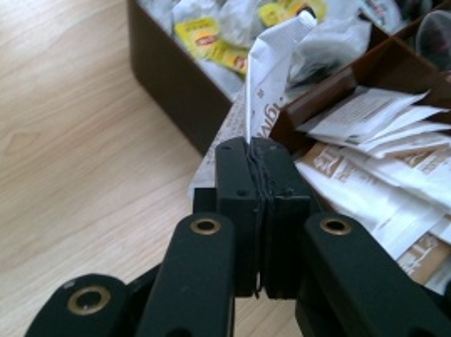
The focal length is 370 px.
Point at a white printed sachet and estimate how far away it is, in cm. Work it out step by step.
Location: (393, 213)
Edge pixels: (312, 148), (420, 236)
Size in pixels = sqrt((420 - 312)^2 + (236 - 148)^2) = 139 px
Real size: about 6.9 cm
Depth = focal length * real size / size in pixels = 370 * 6.9 / 139 = 18.4 cm
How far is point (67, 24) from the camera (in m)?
0.256
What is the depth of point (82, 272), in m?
0.178
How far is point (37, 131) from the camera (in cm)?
21.2
